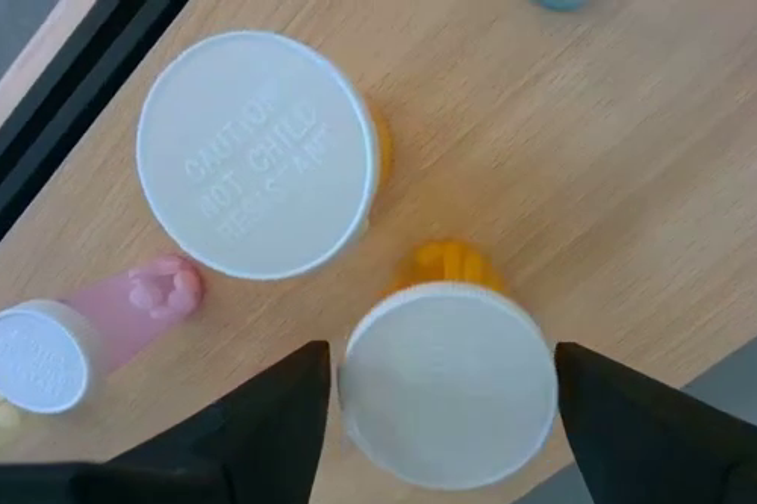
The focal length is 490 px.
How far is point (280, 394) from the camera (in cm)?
7.8
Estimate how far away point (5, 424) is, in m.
0.171
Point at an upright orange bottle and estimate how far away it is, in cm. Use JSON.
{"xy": [444, 380], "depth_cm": 9.8}
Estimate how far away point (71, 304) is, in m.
0.114
